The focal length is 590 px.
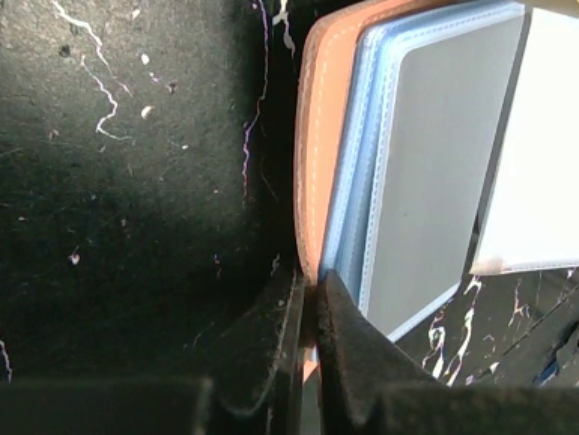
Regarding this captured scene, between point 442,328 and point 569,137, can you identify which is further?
point 442,328

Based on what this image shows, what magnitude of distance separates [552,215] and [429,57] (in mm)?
94

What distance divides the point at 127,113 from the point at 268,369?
1.96 inches

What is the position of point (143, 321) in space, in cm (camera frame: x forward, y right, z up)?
(12.5, -3.0, -2.2)

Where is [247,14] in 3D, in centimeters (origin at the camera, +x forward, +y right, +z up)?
(10.9, -0.8, 3.8)

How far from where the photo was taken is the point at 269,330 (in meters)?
0.101

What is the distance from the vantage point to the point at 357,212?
0.131 m

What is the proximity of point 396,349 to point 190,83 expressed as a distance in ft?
0.193

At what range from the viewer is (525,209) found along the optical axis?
0.610ft

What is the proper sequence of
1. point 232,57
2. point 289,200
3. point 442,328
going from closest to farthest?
point 232,57 < point 289,200 < point 442,328

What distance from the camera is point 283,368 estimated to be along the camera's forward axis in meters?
0.088

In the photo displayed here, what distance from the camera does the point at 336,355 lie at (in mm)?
89

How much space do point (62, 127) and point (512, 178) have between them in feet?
0.432

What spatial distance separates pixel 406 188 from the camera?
0.461ft

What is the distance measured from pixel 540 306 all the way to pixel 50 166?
0.910 ft

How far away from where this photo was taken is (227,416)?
1.61 inches

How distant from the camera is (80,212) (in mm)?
104

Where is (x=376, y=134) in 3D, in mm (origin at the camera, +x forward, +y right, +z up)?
(122, 18, 17)

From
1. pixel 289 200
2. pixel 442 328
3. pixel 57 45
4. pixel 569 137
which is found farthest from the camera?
pixel 442 328

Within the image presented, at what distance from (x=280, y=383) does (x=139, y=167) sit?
49 mm

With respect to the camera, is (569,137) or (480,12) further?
(569,137)

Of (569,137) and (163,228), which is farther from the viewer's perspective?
(569,137)

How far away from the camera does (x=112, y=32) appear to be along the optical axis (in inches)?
3.70
